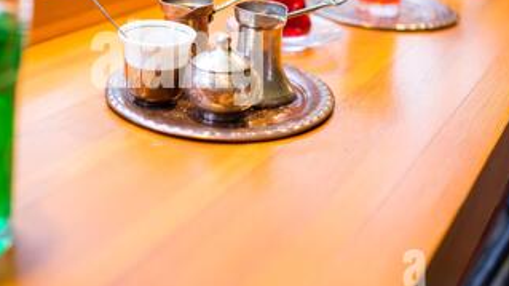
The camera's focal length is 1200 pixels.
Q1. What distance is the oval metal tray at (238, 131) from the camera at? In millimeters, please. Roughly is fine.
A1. About 829 mm.

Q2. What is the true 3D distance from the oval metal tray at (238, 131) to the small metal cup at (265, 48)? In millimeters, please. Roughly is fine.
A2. About 78 mm apart.

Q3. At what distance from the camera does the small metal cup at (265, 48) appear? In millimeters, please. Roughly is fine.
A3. Maybe 876 mm.

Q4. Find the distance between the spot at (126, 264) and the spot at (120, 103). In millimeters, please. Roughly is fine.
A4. Around 194 mm, point to point.

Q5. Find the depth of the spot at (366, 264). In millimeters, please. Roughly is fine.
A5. Roughly 701 mm.

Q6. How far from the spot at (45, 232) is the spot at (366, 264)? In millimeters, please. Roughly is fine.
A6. It's about 191 mm.

